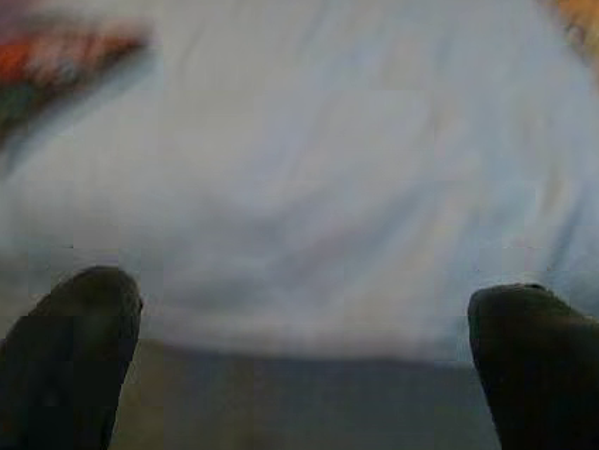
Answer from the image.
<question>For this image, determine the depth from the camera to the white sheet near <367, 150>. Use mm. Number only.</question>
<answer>394</answer>
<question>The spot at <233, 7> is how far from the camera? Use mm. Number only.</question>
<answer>623</answer>
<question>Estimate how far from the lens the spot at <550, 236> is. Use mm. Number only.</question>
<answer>348</answer>
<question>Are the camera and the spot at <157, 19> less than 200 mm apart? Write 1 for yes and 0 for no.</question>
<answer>0</answer>
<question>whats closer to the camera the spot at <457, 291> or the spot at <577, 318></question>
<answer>spot at <577, 318></answer>
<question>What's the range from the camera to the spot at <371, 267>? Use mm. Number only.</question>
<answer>350</answer>
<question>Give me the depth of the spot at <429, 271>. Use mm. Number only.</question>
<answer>343</answer>
